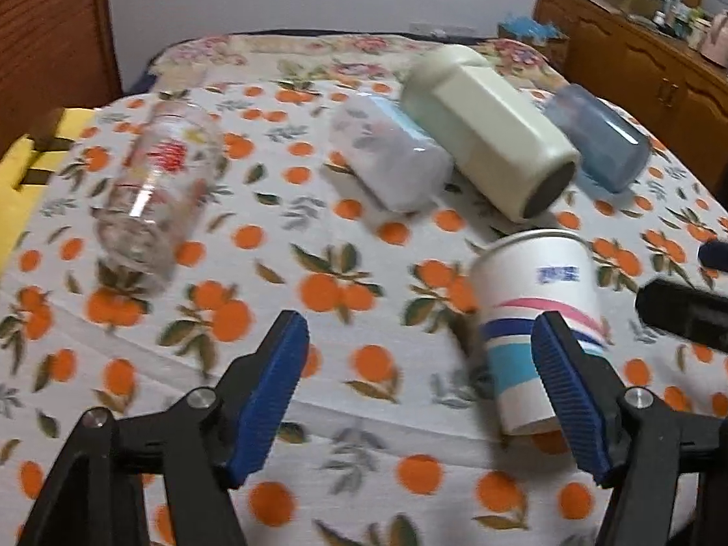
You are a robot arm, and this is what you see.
Would a line sliding down from the top of the photo reach the white paper cup seen at [535, 273] before the blue cup seen at [598, 145]? No
Does the cream tumbler fall inside the left half of the frame? No
If the image is turned a quarter turn counterclockwise, does the frosted cup seen at [386, 159] end up higher or lower than the white paper cup seen at [535, 273]? Lower
Where would you grab the blue cup seen at [598, 145], its left or right side, to pull it out toward the nearest side edge of the image? Right
If the frosted cup seen at [386, 159] is towed to the right on screen, is it being pulled toward the white paper cup seen at [535, 273]? Yes
